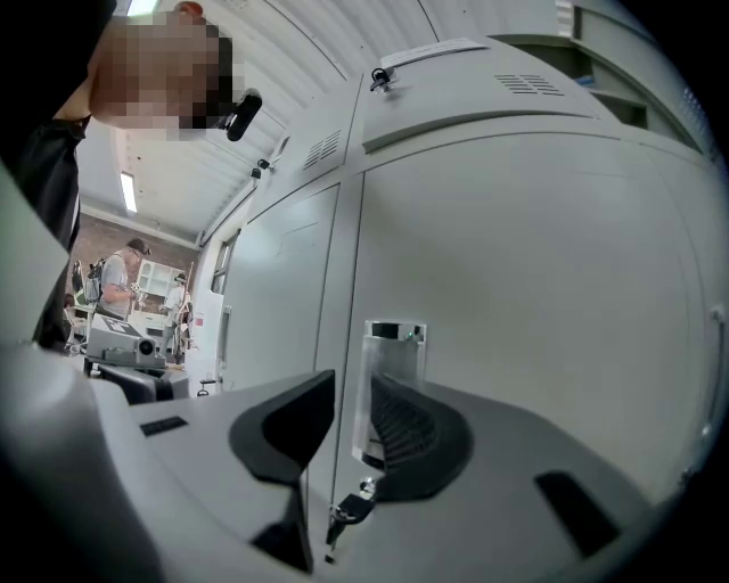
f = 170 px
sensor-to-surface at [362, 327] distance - 12.6 cm
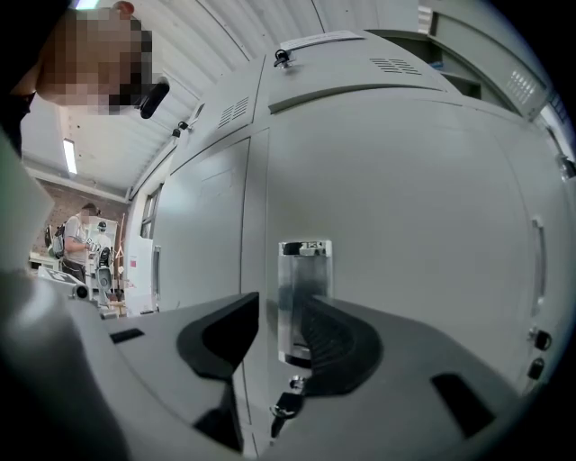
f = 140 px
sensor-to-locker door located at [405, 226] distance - 8.0 cm
